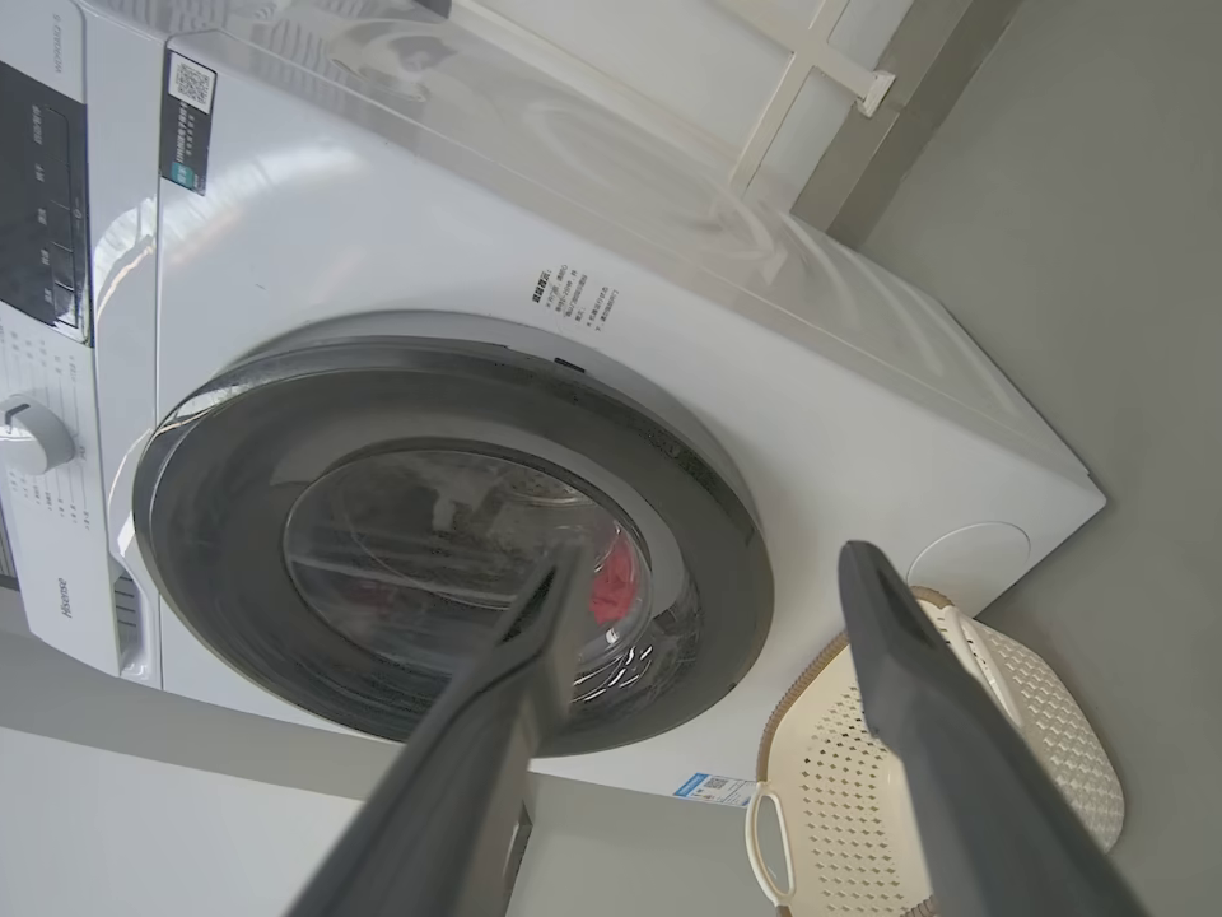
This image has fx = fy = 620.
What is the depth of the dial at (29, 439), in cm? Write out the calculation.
Real span ≈ 5.3 cm
Edges: (9, 399), (45, 471)
Span in pixels = √((45 - 9)² + (471 - 399)²) = 80 px
Distance = focal length × real span / span in pixels = 620 × 5.3 / 80 = 41.1 cm
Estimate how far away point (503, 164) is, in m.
0.398
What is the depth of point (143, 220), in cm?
34.9
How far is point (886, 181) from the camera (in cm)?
111.4
